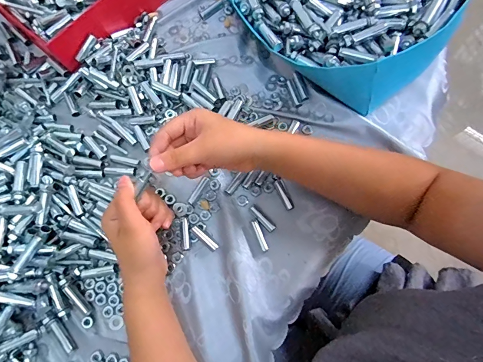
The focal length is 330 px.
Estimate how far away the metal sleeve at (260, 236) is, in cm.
39.9
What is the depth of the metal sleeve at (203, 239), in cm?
39.7
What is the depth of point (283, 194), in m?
0.41
